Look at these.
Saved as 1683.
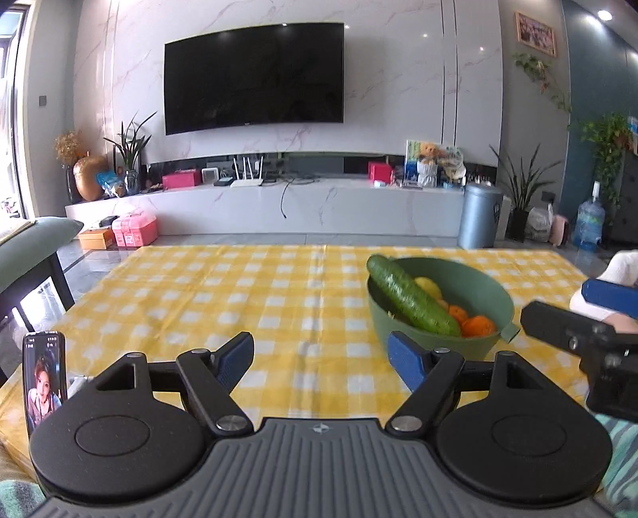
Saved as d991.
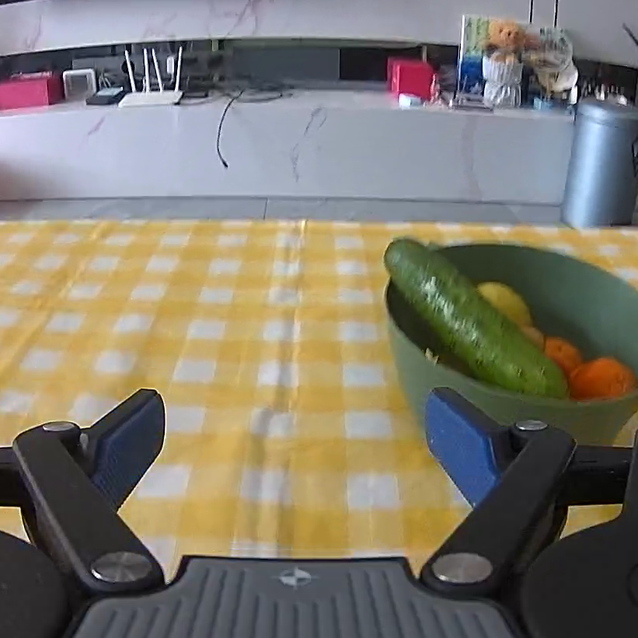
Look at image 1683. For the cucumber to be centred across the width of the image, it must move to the left.
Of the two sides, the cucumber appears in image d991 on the right.
